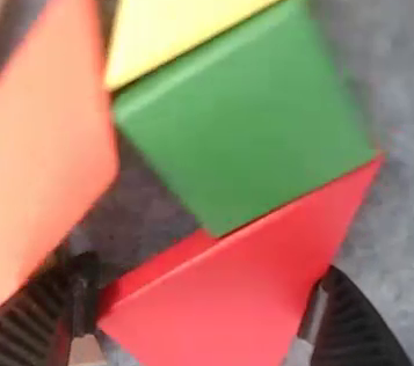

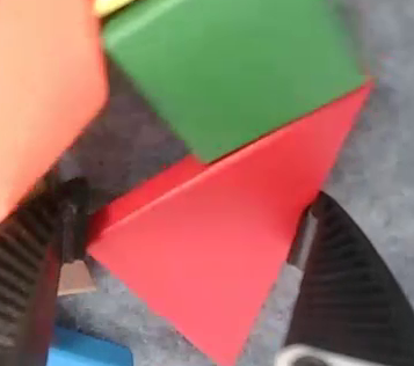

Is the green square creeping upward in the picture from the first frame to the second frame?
Yes.
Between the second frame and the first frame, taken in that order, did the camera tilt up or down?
Up.
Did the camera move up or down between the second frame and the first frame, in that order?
Up.
